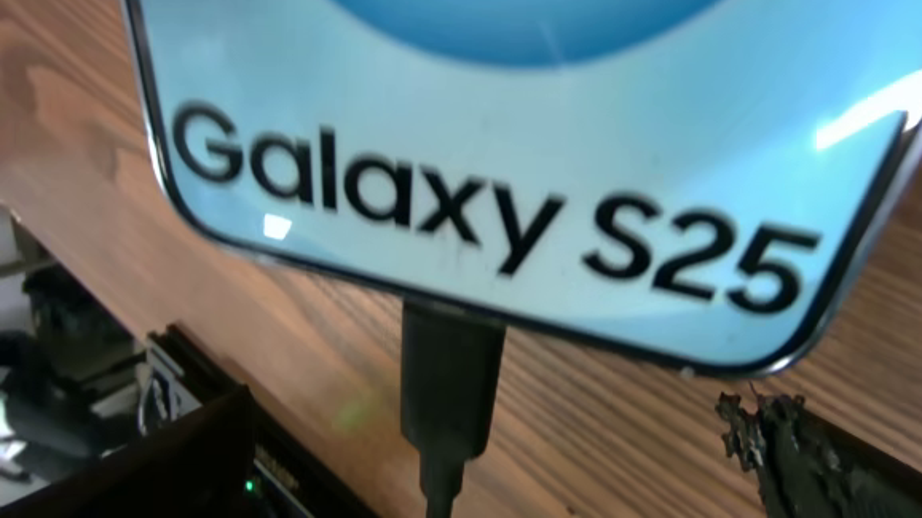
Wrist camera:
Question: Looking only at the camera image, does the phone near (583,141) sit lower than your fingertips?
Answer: no

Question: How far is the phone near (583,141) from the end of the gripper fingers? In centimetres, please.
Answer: 6.7 cm

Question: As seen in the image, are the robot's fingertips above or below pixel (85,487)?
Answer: above

